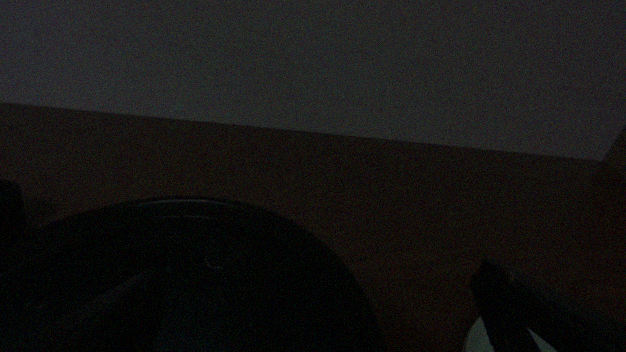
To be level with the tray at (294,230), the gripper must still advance 212 mm.
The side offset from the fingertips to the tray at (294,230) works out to 18 mm to the left.
